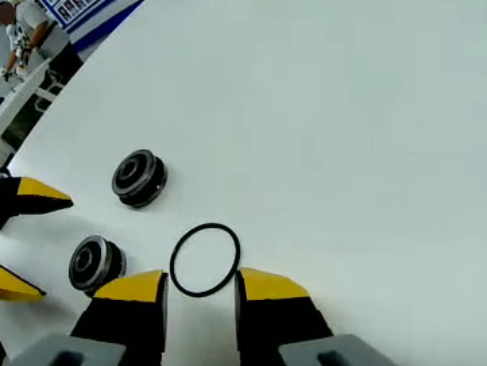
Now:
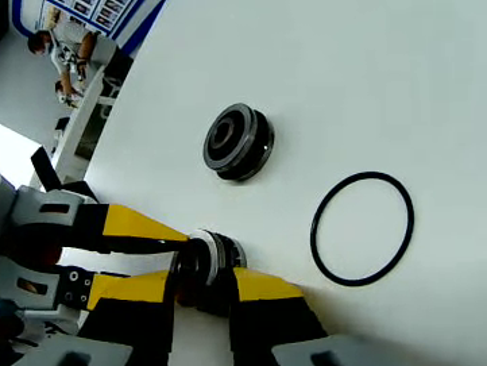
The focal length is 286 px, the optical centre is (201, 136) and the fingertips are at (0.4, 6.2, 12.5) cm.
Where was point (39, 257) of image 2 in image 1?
out of view
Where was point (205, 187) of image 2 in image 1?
[107, 205]
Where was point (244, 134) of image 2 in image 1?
[144, 174]
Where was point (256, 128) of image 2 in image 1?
[154, 172]
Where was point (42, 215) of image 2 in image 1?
out of view
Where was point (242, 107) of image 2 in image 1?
[147, 153]
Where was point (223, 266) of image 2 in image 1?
[107, 268]
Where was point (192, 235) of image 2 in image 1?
[90, 238]
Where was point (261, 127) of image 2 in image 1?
[157, 171]
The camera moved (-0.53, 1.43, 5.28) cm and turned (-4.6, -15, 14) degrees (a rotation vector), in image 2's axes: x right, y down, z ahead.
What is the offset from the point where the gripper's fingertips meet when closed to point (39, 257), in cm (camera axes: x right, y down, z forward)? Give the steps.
In image 1: out of view, so can't triangulate
Depth by eye ~ 16.8 cm
Right of the camera ~ -11.5 cm
Down from the camera ~ 8.7 cm
From the fingertips = (right, down, depth) - fingertips = (-11.5, 8.7, 16.8) - (0.4, 6.2, 12.5) = (-11.9, 2.5, 4.3) cm
Between the fingers? no
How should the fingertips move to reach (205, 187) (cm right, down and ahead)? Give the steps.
In image 1: (107, 205)
Lens distortion: small
Without the rotation = (107, 205) rotated by (4.6, 15, -14) degrees = (201, 189)
Shift in x = 201 - 205 = -4 px, too small to triangulate
Depth by eye ~ 18.7 cm
Right of the camera = (x - centre x) * depth / focal length = (205 - 201) * 18.7 / 286 = 0.3 cm
Down from the camera = (y - centre y) * depth / focal length = (187 - 136) * 18.7 / 286 = 3.3 cm
From the fingertips = (right, down, depth) - fingertips = (0.3, 3.3, 18.7) - (0.4, 6.2, 12.5) = (-0.1, -2.9, 6.2) cm
Between the fingers? no
